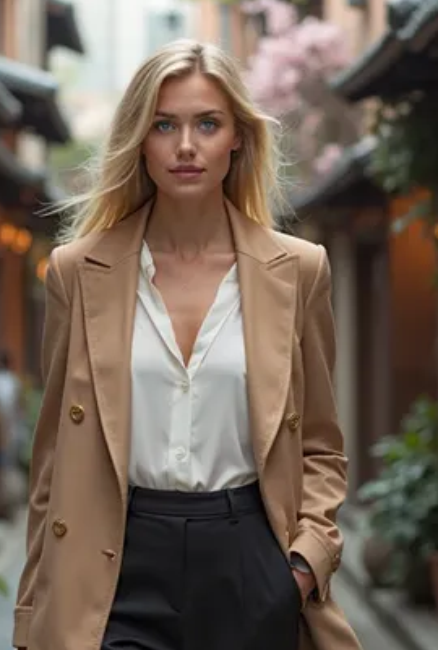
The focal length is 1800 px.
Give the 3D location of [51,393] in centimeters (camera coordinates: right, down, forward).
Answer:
(-34, 14, 363)

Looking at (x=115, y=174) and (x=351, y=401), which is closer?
(x=115, y=174)

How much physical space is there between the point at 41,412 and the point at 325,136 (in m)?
18.5

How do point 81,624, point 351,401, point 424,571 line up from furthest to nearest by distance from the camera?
point 351,401 > point 424,571 > point 81,624

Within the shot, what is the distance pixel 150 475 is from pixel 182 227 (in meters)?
0.56

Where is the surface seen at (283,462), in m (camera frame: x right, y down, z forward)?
(0.13, 0.27, 3.55)

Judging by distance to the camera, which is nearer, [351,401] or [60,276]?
[60,276]

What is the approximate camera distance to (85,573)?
344 cm

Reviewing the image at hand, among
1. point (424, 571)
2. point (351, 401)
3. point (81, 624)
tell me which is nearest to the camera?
point (81, 624)

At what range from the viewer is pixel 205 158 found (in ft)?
11.8

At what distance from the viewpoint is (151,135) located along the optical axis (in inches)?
142

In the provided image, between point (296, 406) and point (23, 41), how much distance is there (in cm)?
2064

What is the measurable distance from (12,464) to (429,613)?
8.12 metres

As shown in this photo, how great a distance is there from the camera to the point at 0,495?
17233 mm

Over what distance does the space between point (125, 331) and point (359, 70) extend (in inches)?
274

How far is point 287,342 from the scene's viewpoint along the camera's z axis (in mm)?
3603

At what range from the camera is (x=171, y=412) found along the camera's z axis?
11.5ft

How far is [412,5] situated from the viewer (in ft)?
30.5

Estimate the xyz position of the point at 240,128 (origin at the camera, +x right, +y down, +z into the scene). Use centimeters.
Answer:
(5, -41, 373)

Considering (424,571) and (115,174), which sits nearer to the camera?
(115,174)

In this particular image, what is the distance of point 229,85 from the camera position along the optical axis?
3596 mm

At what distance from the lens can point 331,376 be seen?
3.75 m

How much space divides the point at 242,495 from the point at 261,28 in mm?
23897
